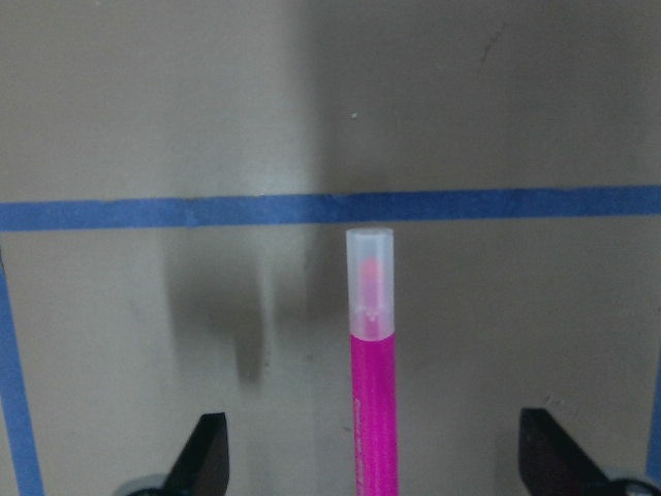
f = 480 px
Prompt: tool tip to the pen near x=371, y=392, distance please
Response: 10 millimeters

